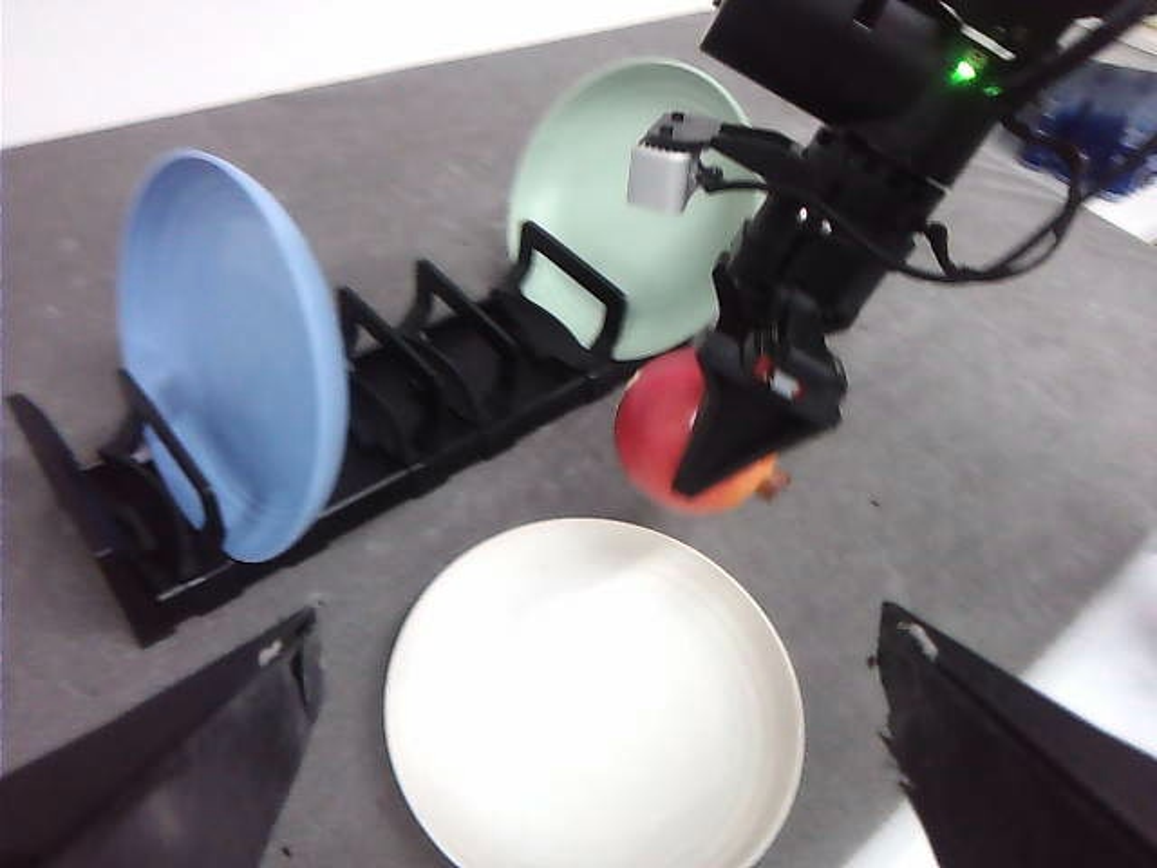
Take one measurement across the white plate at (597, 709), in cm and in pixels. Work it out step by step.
Real size ≈ 20.6 cm
Edge pixels: (385, 693), (798, 693)
Apparent size = 798 - 385 = 413 px
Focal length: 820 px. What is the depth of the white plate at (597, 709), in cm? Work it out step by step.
Distance = focal length · real size / apparent size = 820 · 20.6 / 413 = 40.9 cm
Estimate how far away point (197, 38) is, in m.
0.726
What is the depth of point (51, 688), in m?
0.396
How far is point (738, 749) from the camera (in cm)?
41.3
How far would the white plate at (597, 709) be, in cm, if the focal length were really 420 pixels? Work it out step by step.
Distance = focal length · real size / apparent size = 420 · 20.6 / 413 = 20.9 cm
